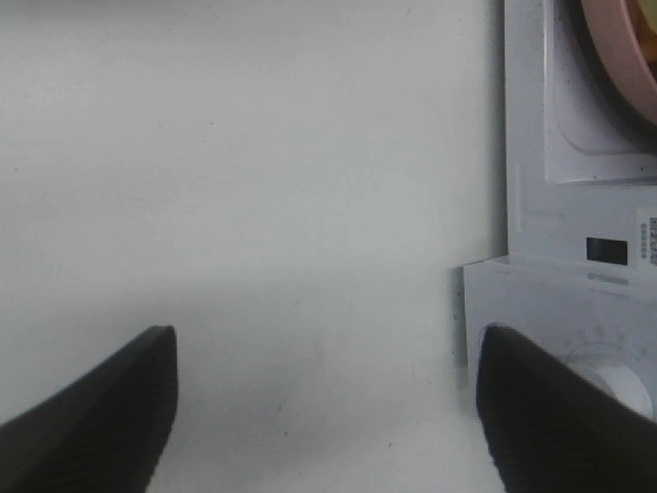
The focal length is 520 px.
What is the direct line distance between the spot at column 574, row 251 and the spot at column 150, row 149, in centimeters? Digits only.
21.7
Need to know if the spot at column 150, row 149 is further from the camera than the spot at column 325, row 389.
no
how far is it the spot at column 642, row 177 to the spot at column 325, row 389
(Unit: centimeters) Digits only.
23.6
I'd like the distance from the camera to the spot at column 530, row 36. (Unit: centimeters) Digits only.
28.7
